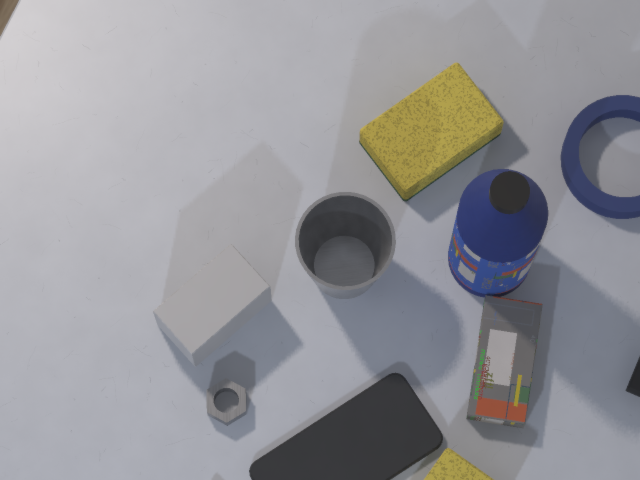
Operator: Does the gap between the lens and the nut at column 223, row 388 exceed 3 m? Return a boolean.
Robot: False
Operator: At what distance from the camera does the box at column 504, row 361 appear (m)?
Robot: Somewhere near 1.96 m.
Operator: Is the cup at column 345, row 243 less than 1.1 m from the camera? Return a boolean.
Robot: False
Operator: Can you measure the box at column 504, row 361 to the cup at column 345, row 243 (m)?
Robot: Looks like 0.17 m.
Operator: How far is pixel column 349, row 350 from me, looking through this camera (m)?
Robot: About 1.98 m from the camera.
